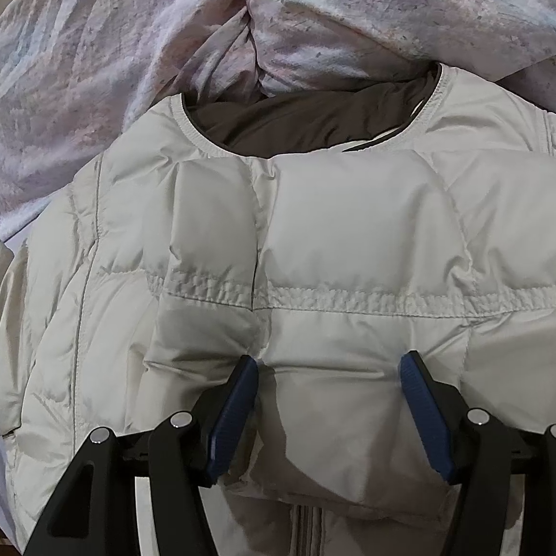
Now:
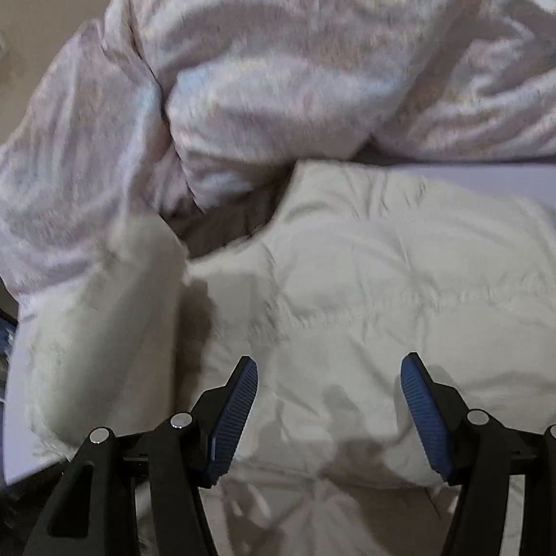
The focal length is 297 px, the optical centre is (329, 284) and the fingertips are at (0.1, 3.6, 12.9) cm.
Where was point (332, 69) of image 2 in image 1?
out of view
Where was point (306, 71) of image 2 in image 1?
out of view
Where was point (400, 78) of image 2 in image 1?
out of view
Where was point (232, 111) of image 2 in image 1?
out of view
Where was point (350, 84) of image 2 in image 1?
[530, 3]
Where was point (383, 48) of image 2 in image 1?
out of view
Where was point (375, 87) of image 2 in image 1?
out of view
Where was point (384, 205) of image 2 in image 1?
[555, 146]
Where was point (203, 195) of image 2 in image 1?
[284, 73]
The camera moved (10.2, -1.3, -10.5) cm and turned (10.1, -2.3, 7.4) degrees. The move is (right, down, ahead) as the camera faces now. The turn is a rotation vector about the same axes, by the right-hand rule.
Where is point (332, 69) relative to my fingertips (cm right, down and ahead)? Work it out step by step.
Match in image 1: out of view, so can't triangulate
Estimated depth ≈ 22.7 cm
Right of the camera ≈ 0.3 cm
Down from the camera ≈ -20.3 cm
From the fingertips = (right, down, depth) - fingertips = (0.3, -20.3, 22.7) - (0.1, 3.6, 12.9) = (0.2, -23.9, 9.8) cm
Is that point where the fingertips would close? no
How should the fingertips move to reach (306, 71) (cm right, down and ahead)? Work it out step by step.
Match in image 1: out of view, so can't triangulate
Estimated depth ≈ 22.9 cm
Right of the camera ≈ -2.2 cm
Down from the camera ≈ -20.2 cm
From the fingertips = (right, down, depth) - fingertips = (-2.2, -20.2, 22.9) - (0.1, 3.6, 12.9) = (-2.3, -23.8, 10.0) cm
Is that point where the fingertips would close? no
